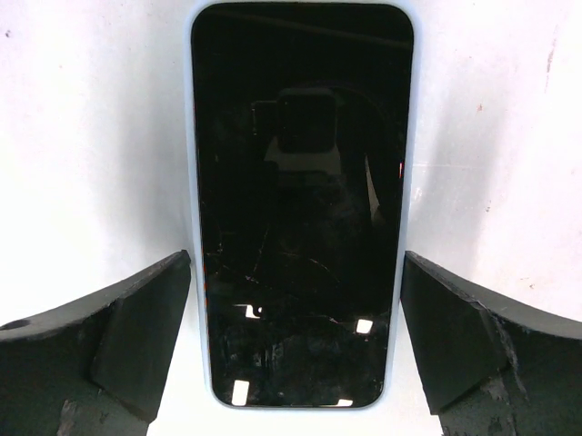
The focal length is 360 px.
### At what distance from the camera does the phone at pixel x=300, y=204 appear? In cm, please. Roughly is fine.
The camera is 13 centimetres from the phone at pixel x=300, y=204.

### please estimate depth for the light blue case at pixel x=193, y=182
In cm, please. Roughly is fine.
I'd estimate 13 centimetres.

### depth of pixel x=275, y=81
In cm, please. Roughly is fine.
About 12 centimetres.

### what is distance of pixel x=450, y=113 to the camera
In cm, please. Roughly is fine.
About 13 centimetres.

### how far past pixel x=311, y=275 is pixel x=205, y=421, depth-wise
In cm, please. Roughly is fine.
By about 3 centimetres.

